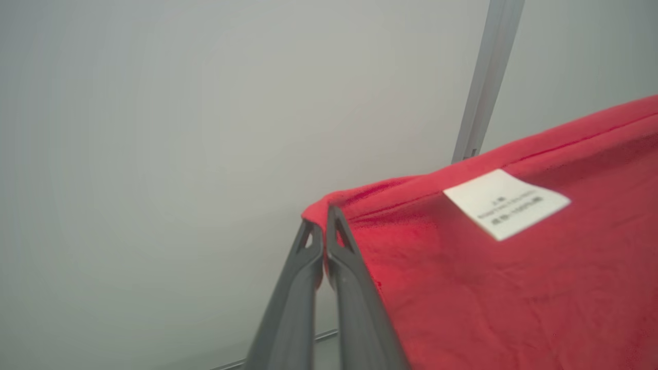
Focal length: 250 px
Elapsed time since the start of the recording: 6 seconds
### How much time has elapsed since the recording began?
The elapsed time is 6 seconds.

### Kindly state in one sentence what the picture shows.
The picture shows a two-fingered gripper holding the corner of a red cloth item that bears a white printed label.

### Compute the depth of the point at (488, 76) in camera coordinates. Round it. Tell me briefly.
About 0.39 m from the camera.

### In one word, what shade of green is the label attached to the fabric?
White

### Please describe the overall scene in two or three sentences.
A gripper with two slender grey fingers is pinching the corner of a piece of red fabric. A white label with printed dark characters is attached near the edge of the fabric. The background is a plain pale grey surface with a metallic strip towards the upper right.

